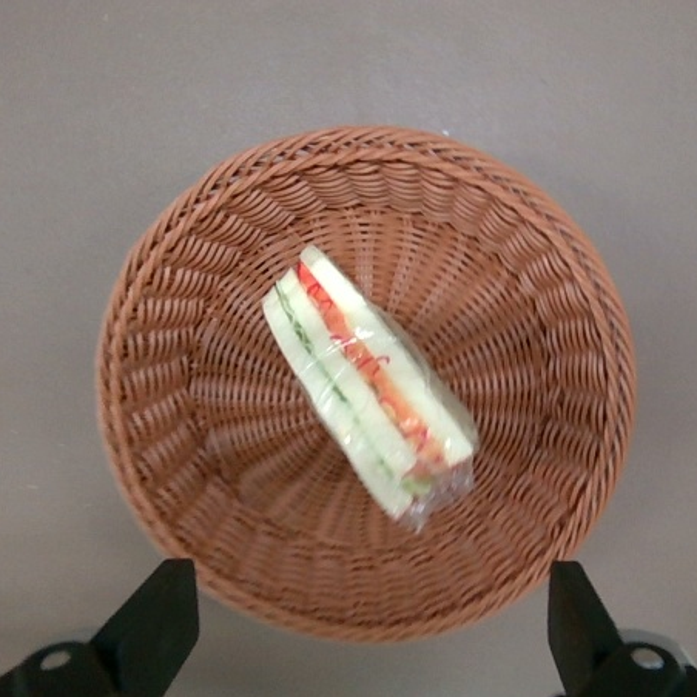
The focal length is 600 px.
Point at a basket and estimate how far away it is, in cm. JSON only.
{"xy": [230, 471], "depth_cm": 37.7}
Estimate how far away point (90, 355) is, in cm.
36.7
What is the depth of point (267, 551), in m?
0.38
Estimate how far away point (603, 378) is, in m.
0.33
